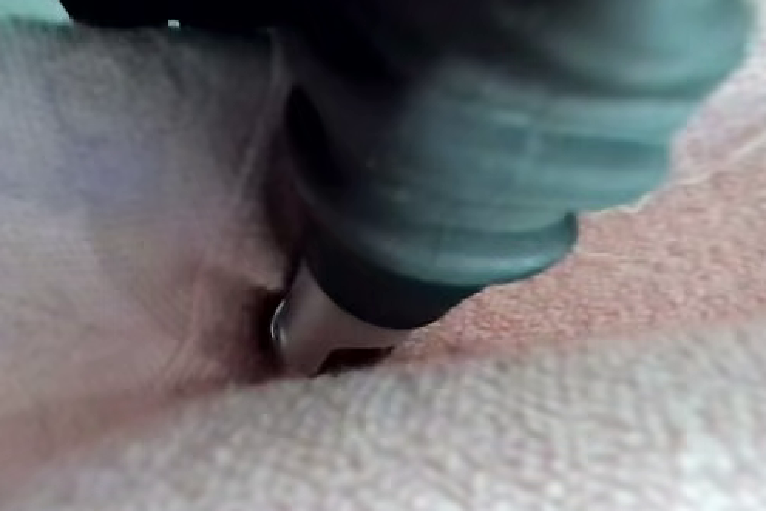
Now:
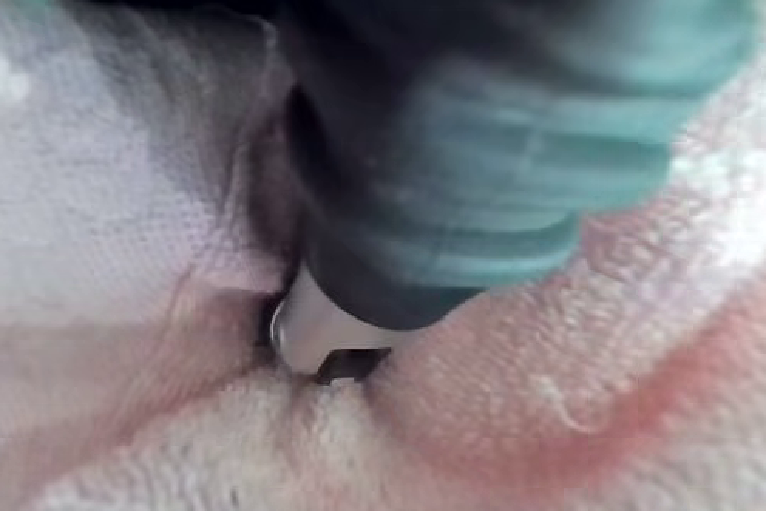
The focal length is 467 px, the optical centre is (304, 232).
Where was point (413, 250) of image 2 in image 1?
moved
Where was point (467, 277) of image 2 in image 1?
moved
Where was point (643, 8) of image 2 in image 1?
on the gripper
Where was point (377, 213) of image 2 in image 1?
on the gripper
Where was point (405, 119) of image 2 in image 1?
on the gripper
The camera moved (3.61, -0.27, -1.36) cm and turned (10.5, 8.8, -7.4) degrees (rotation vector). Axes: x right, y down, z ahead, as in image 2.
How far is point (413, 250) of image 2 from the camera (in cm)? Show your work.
Match in image 1: it moved, so can't triangulate
Depth ≈ 7.3 cm
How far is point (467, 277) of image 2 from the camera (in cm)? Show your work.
Match in image 1: it moved, so can't triangulate
Depth ≈ 7.6 cm
